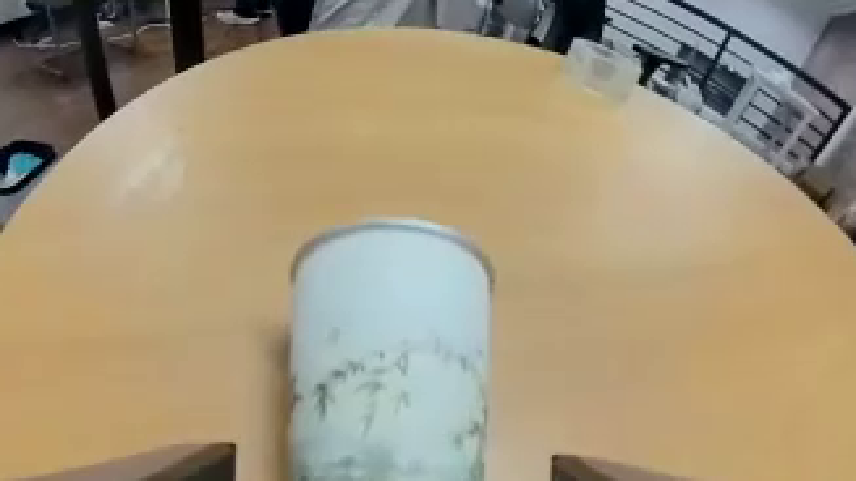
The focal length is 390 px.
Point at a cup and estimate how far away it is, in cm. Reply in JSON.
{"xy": [386, 385], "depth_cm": 10.1}
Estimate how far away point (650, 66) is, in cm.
117.3
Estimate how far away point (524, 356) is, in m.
0.182
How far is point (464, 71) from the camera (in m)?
0.437
